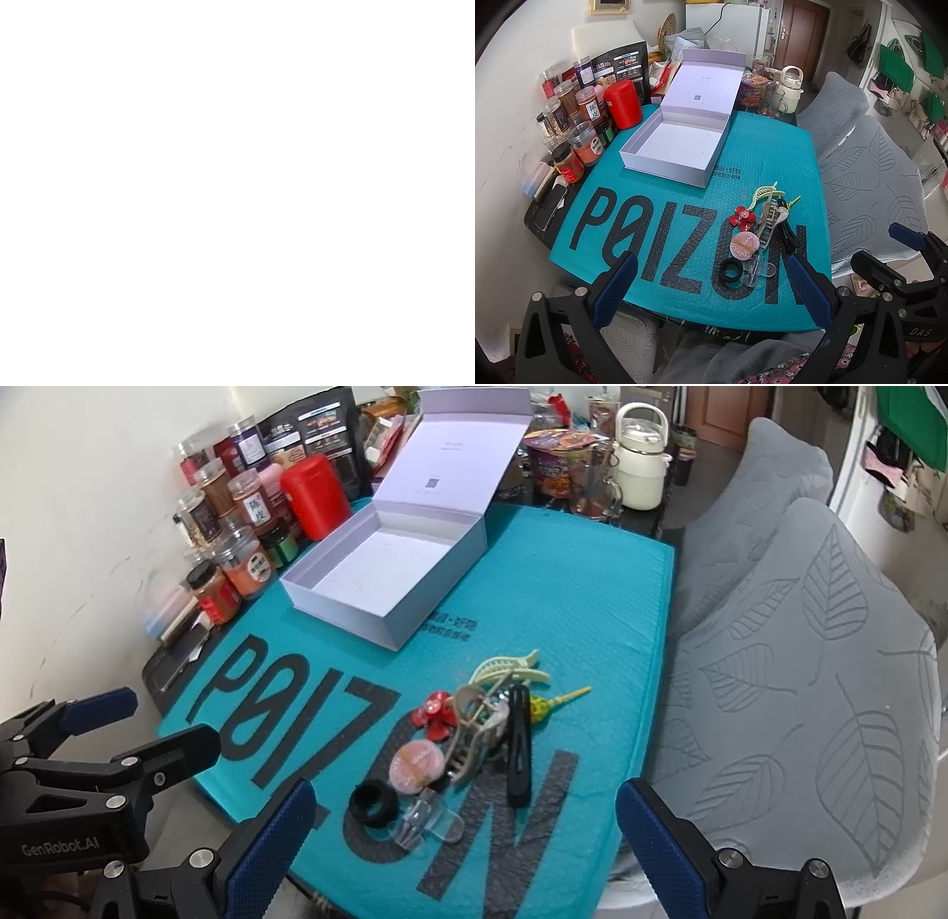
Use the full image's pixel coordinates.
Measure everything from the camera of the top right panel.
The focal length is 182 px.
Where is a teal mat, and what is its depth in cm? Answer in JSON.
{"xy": [658, 206], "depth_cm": 37.5}
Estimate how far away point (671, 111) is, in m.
0.51
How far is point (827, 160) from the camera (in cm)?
52.6
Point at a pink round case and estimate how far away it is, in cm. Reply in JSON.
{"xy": [744, 245], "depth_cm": 31.7}
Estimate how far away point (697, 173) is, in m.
0.37
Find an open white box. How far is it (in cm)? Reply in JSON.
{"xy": [676, 148], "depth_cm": 46.8}
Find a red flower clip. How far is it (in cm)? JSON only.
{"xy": [742, 218], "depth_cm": 34.0}
